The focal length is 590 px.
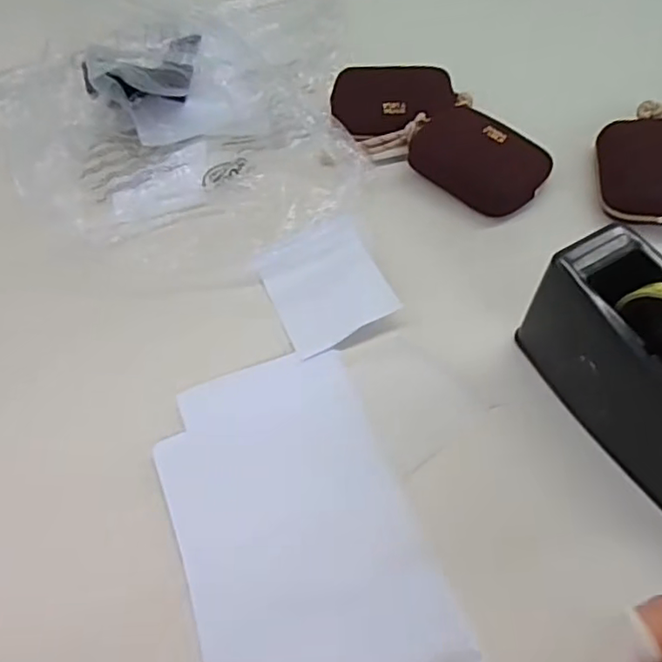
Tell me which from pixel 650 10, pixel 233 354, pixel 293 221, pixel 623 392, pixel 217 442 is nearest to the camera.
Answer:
pixel 623 392

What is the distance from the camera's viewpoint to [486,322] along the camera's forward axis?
0.437 metres

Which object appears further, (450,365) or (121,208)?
(121,208)

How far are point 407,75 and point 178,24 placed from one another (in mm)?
280

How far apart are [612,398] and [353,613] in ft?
0.651

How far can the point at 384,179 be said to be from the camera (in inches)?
20.29

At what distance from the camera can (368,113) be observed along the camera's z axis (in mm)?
549

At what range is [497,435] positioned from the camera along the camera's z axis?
1.287 ft

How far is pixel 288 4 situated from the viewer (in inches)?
27.11

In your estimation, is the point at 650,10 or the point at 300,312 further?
the point at 650,10

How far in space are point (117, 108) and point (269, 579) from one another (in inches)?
18.58

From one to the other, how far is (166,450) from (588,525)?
275mm

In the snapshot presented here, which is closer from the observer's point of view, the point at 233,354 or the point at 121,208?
the point at 233,354

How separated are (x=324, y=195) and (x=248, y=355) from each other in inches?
6.45

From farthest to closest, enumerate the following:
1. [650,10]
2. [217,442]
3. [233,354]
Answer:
[650,10] > [233,354] > [217,442]

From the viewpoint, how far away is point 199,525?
0.367 m

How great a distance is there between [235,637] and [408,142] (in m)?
0.408

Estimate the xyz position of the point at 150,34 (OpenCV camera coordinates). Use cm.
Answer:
(-19.8, -32.5, 65.0)

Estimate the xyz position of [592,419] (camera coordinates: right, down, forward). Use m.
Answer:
(0.166, 0.056, 0.376)

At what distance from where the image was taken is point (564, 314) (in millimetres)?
366

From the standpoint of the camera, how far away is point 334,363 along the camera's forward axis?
0.434 metres

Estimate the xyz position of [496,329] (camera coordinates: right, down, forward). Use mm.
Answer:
(121, -1, 432)

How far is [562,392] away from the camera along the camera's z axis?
0.393 meters
